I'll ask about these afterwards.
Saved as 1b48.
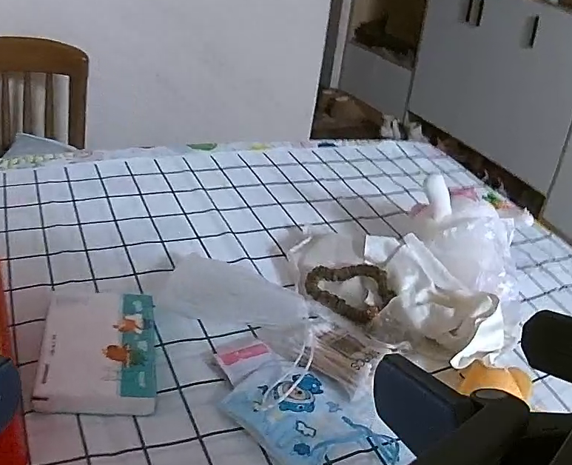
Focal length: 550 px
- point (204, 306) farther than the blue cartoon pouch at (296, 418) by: 9 centimetres
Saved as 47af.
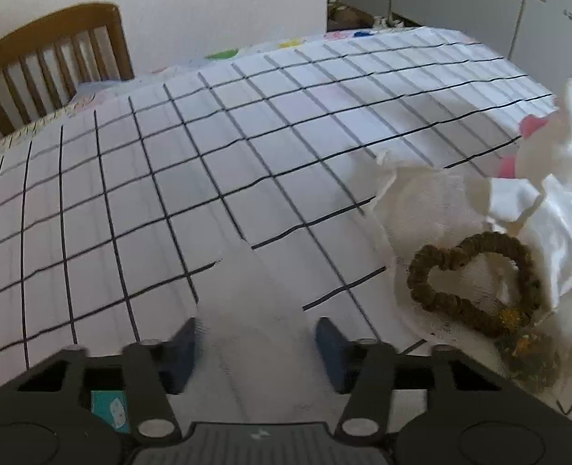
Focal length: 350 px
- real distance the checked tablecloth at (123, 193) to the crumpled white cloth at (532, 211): 27 centimetres
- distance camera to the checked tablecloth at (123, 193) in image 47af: 23 centimetres
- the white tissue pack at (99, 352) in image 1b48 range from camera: 37 centimetres
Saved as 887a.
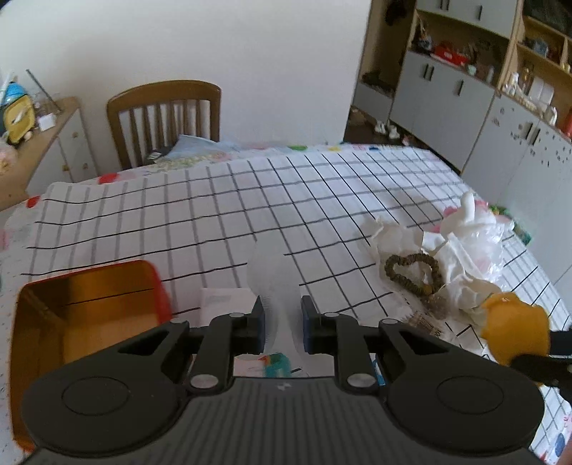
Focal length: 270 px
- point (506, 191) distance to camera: 148 centimetres
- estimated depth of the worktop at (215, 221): 37 centimetres
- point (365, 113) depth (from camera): 273 centimetres
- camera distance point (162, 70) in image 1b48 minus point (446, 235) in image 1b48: 84 centimetres
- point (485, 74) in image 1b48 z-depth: 246 centimetres
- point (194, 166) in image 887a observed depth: 46 centimetres
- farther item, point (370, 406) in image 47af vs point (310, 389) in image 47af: point (310, 389) in image 47af
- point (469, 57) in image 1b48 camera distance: 253 centimetres
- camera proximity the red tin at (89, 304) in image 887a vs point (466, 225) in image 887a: the red tin at (89, 304) in image 887a
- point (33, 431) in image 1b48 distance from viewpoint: 32 centimetres
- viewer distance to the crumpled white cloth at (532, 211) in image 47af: 16 centimetres
